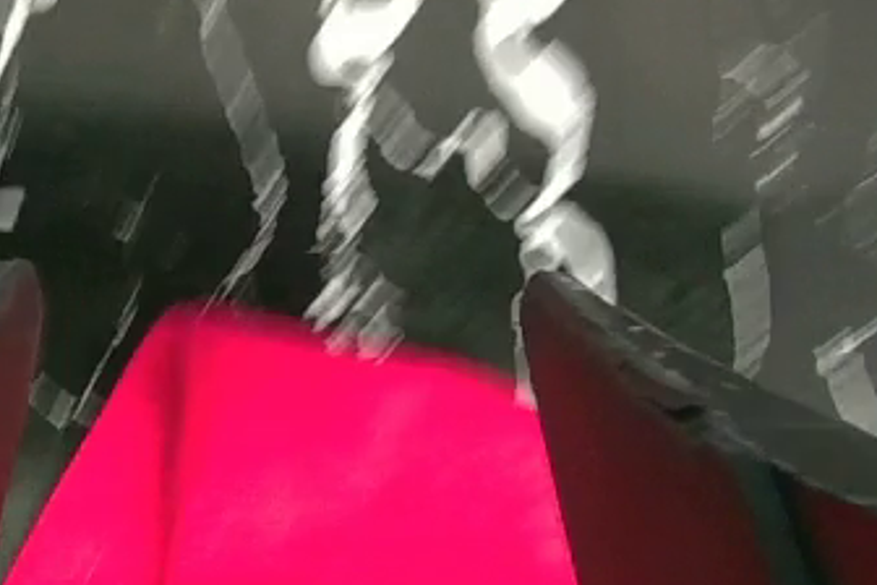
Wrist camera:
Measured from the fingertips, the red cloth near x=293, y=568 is 9.1 centimetres away.
